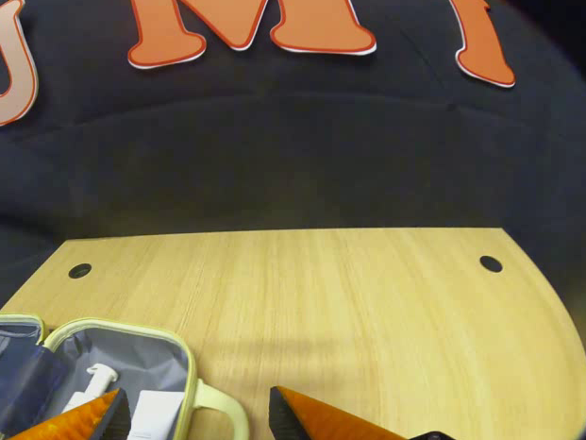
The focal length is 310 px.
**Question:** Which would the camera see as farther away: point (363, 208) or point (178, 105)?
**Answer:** Point (363, 208)

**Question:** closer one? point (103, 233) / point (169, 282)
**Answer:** Point (169, 282)

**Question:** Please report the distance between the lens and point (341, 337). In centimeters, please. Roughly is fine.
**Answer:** ~38 centimetres

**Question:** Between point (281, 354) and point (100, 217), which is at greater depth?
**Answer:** Point (100, 217)

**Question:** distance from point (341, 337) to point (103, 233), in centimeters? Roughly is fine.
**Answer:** ~54 centimetres

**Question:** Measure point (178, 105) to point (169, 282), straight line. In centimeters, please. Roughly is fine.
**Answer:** ~34 centimetres

